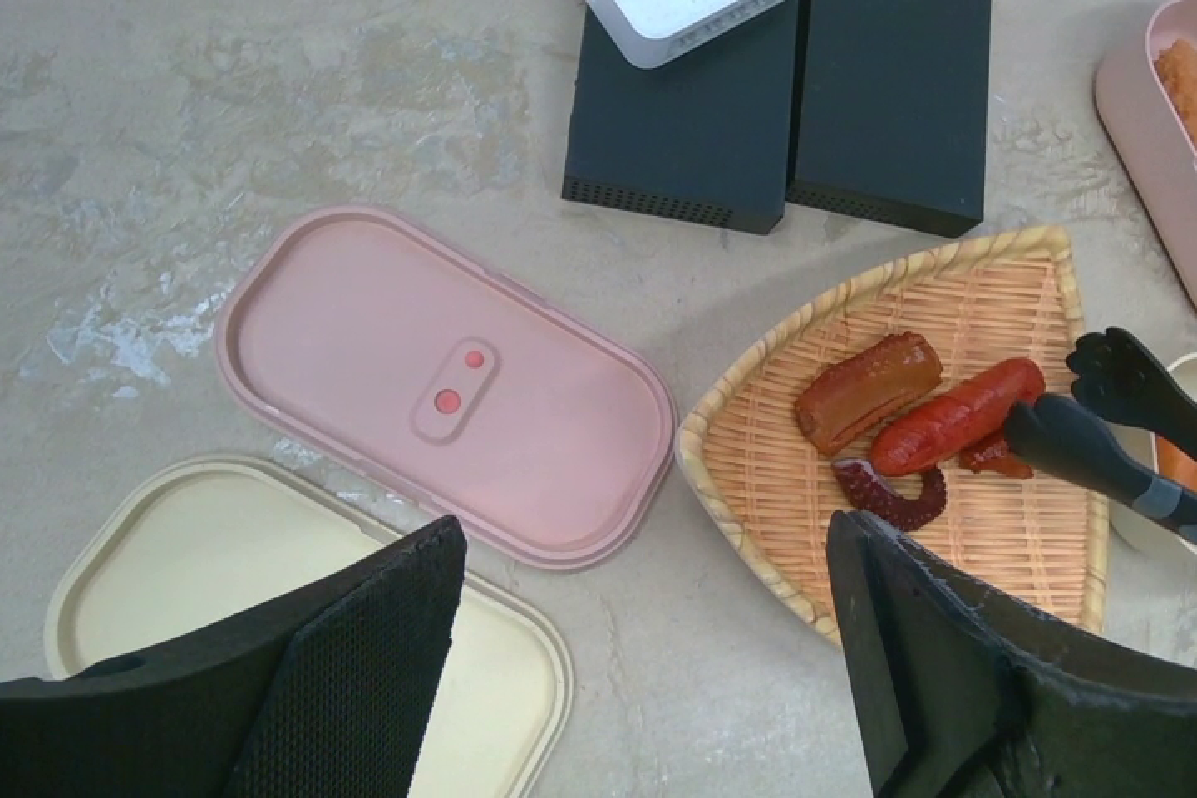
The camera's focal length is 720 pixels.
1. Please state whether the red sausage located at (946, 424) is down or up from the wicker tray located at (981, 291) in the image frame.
Down.
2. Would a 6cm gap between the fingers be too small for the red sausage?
No.
